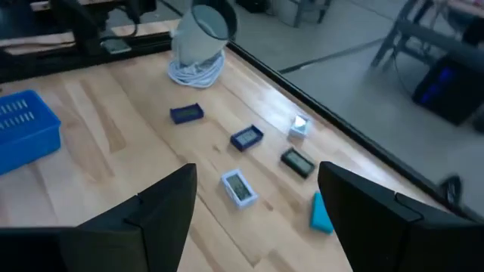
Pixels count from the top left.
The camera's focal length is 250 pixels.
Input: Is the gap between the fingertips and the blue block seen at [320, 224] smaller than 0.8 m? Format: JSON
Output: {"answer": true}
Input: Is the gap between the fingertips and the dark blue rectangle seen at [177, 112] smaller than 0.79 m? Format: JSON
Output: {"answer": true}
